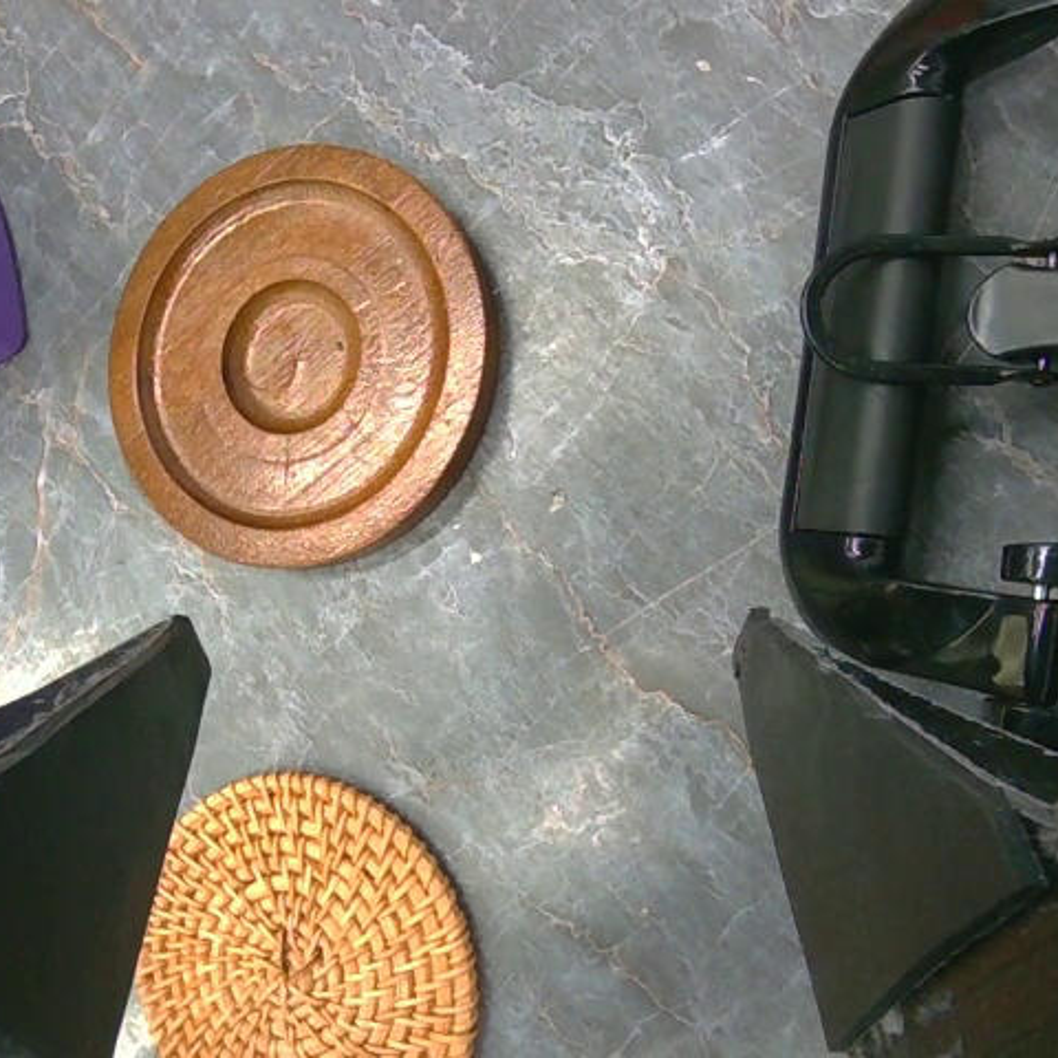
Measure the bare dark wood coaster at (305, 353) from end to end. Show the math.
Physical span ~ 10.9 cm
Endpoints: (265, 152), (333, 560)
Span in pixels = sqrt((333 - 265)**2 + (560 - 152)**2) = 414 px
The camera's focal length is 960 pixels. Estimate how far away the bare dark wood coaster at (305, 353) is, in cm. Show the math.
Distance from the camera = focal length * physical span / span in pixels = 960 * 10.9 / 414 = 25.3 cm
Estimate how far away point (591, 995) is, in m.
0.22
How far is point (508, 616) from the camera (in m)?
0.23
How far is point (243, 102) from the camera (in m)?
0.27
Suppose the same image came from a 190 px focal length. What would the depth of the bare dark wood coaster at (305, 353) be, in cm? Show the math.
Distance from the camera = focal length * physical span / span in pixels = 190 * 10.9 / 414 = 5.0 cm
